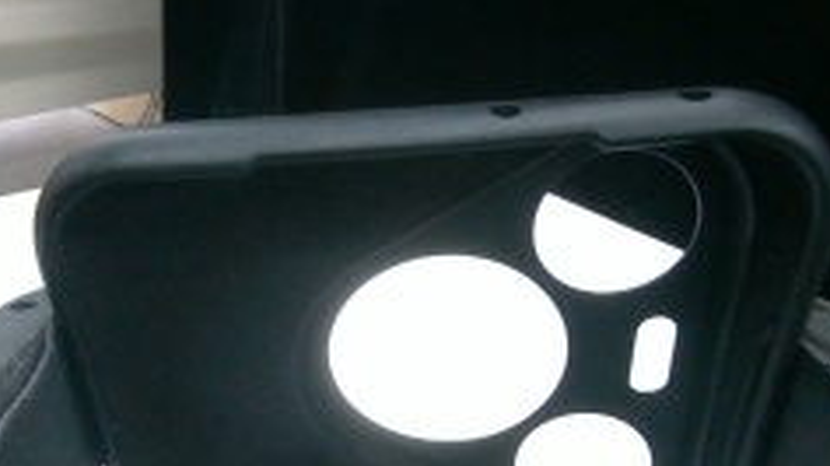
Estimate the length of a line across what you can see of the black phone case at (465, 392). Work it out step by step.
True size ≈ 7.3 cm
Endpoints: (82, 392), (775, 392)
Apparent size = 775 - 82 = 693 px
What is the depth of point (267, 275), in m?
0.08
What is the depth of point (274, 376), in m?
0.08
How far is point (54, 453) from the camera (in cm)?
7.9
